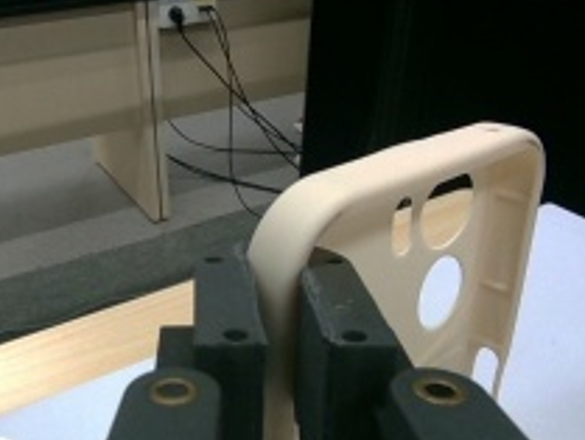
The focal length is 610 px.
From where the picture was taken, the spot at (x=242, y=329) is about 8 centimetres away.
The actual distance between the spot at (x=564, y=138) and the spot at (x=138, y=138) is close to 115 centimetres.
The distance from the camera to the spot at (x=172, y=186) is 213 centimetres.
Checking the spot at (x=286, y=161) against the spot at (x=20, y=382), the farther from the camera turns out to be the spot at (x=286, y=161).
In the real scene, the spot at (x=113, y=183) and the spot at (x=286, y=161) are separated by 65 centimetres, point to point.
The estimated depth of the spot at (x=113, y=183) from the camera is 214 centimetres.
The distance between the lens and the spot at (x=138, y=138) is 183 centimetres.
